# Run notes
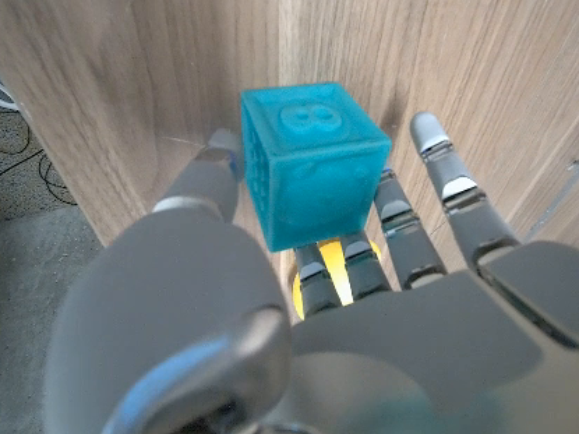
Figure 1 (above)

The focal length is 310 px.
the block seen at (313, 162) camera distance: 12.6 centimeters
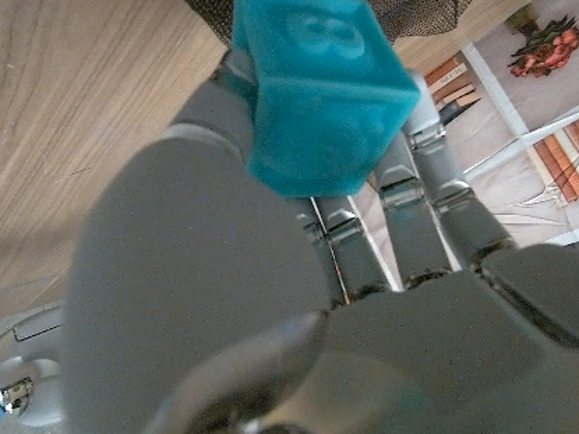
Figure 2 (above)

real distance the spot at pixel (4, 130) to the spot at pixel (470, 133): 61.9 centimeters
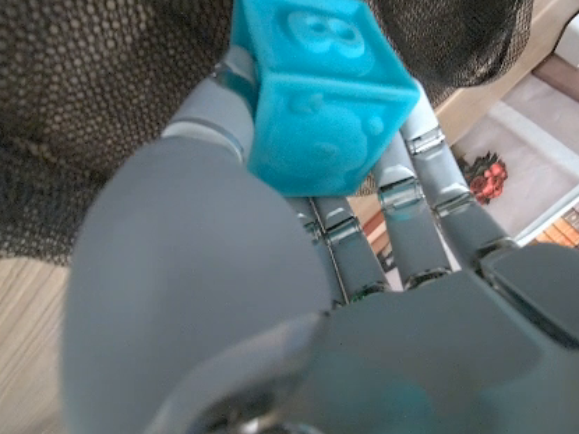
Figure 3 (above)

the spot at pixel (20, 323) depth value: 24.5 centimeters
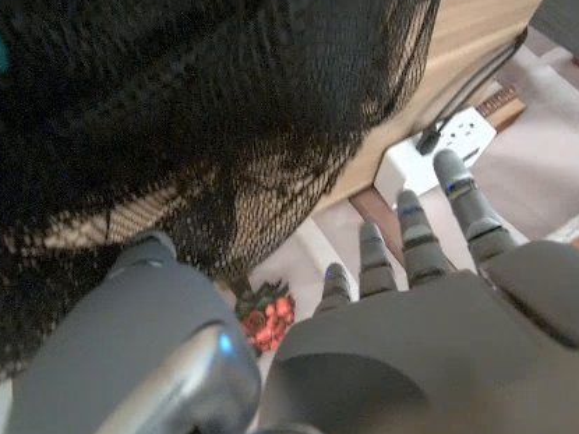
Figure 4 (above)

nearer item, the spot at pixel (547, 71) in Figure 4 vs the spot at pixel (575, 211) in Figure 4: the spot at pixel (575, 211) in Figure 4
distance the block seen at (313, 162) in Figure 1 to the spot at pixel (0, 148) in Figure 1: 123.8 centimeters
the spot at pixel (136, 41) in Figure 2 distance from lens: 24.0 centimeters
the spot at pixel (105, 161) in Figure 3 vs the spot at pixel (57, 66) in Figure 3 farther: the spot at pixel (105, 161) in Figure 3
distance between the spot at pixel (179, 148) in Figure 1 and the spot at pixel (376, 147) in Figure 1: 9.9 centimeters
